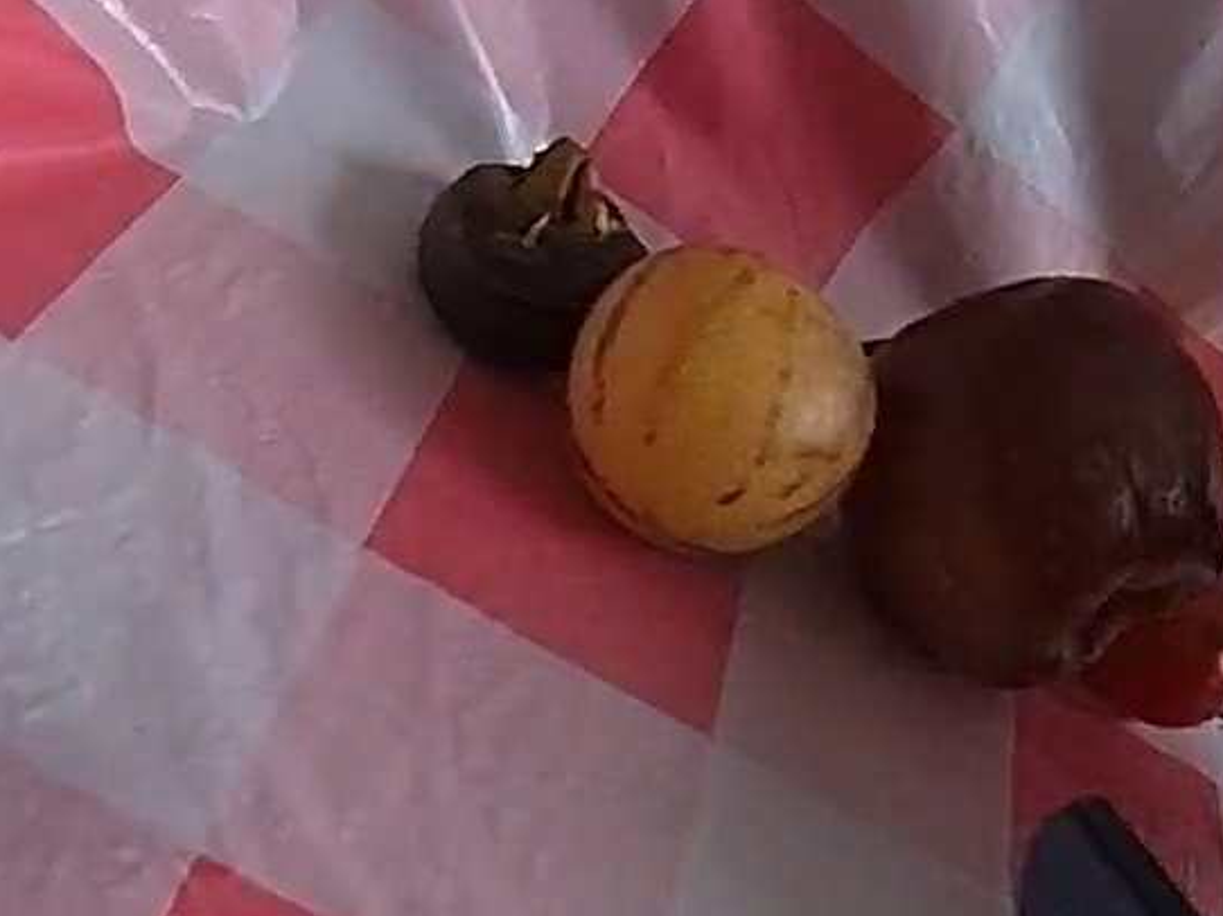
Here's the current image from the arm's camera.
Q: Seen from the reverse side of a transparent slide of this photo, which side of the large dark red fruit located at (1041, 490) is the yellow speckled fruit located at (714, 380) on: right or left? Format: JSON
A: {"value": "right"}
Q: Starting above the large dark red fruit located at (1041, 490), does the gripper need to move right in the image to reach the yellow speckled fruit located at (714, 380)? Format: JSON
A: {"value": "no"}
